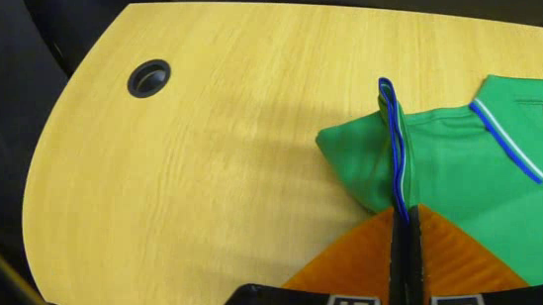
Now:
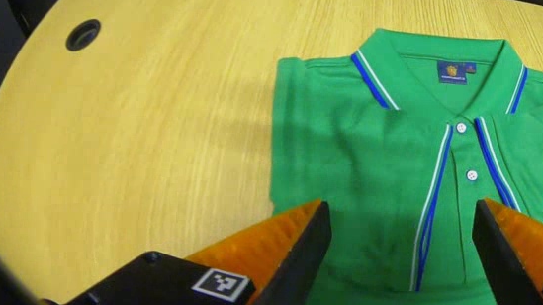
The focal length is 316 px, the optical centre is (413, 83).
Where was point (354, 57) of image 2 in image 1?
[473, 106]
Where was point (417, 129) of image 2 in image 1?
[541, 171]
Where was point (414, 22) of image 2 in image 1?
[513, 63]
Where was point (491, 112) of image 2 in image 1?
out of view
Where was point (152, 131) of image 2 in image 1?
[273, 194]
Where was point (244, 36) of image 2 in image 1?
[354, 83]
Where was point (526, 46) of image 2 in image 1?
out of view
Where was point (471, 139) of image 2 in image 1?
out of view
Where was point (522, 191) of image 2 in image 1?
out of view
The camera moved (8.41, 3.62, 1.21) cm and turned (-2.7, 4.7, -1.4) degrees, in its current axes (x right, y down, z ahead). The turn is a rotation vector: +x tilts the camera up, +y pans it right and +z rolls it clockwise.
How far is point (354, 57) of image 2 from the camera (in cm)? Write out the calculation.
Match in image 1: (473, 106)
Lens distortion: small
Without the rotation = (473, 106) rotated by (2.7, -4.7, 1.4) degrees = (446, 92)
Parallax in x = 446 − 354 = 92 px
Pixels from centre = 446 − 413 = 33 px
Depth = (focal length × move right − pixels from centre × move ahead) / parallax = (316 × 8.41 − 33 × 1.21) / 92 = (2657.56 − 39.93) / 92 = 2617.63 / 92 = 28.5 cm
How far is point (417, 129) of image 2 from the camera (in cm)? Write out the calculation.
Match in image 1: (541, 171)
Lens distortion: too large to triangulate
Estimated depth ≈ 24.4 cm
